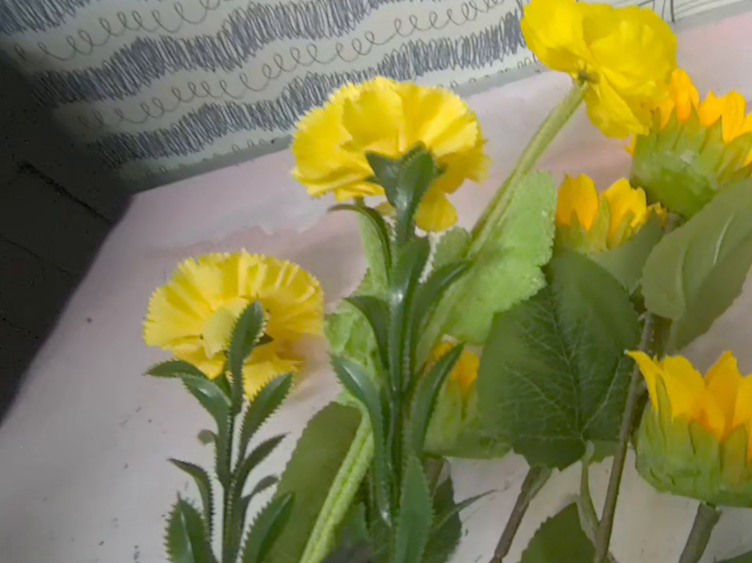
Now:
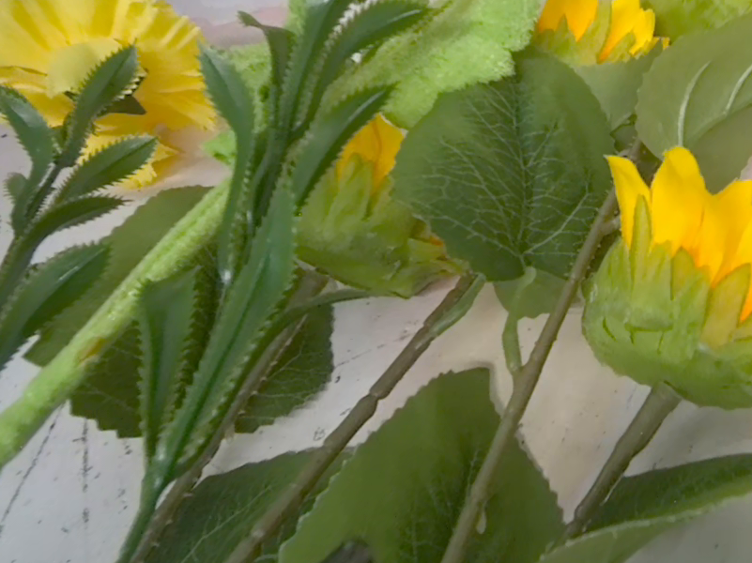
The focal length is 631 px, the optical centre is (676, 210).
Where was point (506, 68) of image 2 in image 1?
[539, 283]
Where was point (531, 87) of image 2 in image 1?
[561, 287]
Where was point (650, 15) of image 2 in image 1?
[640, 191]
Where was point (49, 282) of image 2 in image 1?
[262, 528]
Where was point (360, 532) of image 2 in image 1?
out of view
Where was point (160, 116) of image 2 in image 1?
[283, 338]
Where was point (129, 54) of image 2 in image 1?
[254, 306]
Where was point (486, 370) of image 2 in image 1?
[574, 506]
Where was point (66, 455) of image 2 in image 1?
out of view
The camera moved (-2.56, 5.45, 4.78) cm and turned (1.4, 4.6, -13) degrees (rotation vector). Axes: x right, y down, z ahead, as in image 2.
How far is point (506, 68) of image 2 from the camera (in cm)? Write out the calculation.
Match in image 1: (539, 283)
Lens distortion: small, but non-square pixels can throw off triangulation
Depth ≈ 18.1 cm
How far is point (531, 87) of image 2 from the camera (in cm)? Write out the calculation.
Match in image 1: (561, 287)
Lens distortion: small, but non-square pixels can throw off triangulation
Depth ≈ 18.7 cm
